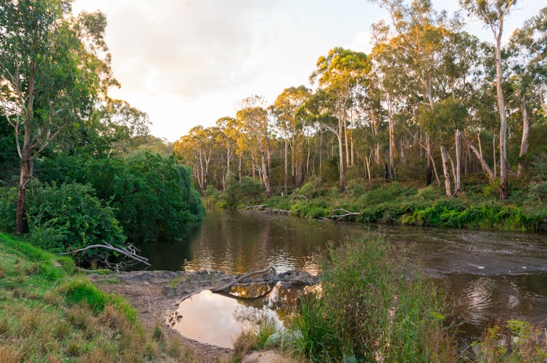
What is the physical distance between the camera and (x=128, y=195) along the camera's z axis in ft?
48.9

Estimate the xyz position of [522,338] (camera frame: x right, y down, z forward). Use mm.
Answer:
(2867, 1803, 3777)

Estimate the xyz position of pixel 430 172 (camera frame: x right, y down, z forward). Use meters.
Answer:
(14.36, -0.80, 30.02)

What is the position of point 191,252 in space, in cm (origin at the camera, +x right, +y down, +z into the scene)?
(-375, 324, 1495)

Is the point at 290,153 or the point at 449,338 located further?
the point at 290,153

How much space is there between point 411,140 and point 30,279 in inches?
1719

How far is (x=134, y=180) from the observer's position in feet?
48.9

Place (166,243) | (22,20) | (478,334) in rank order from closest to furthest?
1. (478,334)
2. (22,20)
3. (166,243)

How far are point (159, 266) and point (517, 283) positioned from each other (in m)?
11.6

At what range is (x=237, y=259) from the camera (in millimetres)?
13492

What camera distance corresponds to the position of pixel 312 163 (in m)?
56.0

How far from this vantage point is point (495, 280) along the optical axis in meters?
9.71

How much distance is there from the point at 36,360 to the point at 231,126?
47137 mm

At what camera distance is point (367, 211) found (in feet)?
82.2

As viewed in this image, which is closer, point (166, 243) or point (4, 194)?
point (4, 194)

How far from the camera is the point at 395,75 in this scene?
27.6 metres

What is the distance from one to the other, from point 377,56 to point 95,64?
22679mm

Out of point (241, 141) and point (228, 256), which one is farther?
point (241, 141)

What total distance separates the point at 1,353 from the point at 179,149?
2470 inches

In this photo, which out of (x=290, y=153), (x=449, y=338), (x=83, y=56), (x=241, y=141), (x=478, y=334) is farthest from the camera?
(x=290, y=153)

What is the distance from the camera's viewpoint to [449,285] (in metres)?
9.04

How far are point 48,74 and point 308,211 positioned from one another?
76.2 feet

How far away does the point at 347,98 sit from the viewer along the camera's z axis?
116 feet
